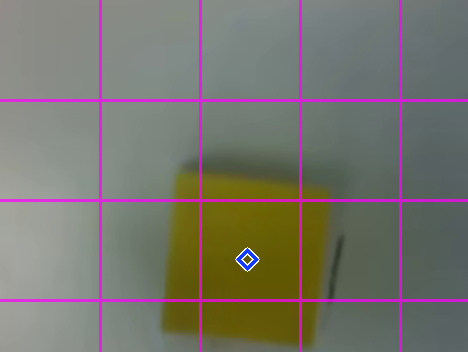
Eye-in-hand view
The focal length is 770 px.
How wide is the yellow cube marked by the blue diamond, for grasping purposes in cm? 3.9
